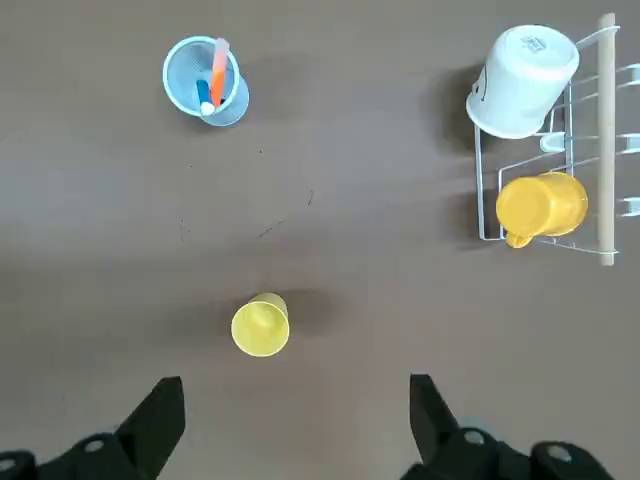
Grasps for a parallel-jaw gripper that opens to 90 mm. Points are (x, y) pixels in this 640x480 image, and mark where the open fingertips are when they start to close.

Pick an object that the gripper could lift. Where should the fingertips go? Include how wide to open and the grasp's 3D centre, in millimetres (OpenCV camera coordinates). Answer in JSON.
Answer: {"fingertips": [[544, 243], [548, 165]], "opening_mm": 87, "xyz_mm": [251, -41, 430]}

